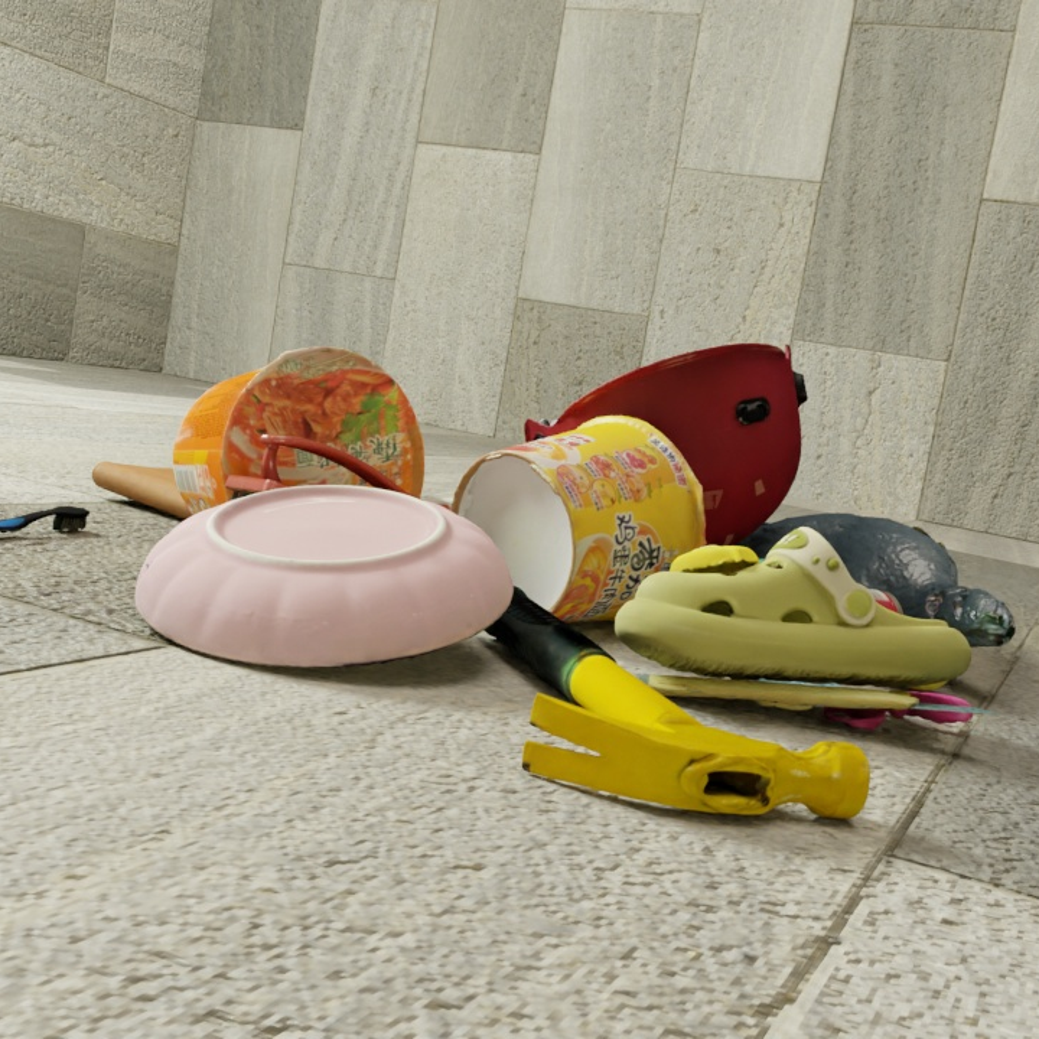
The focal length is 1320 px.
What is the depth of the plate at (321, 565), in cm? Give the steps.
Endpoints: (136, 577), (511, 577)
True size ≈ 19.4 cm
Size in the image = 511 - 136 = 375 px
Depth = focal length · true size / size in the image = 1320 · 19.4 / 375 = 68.3 cm
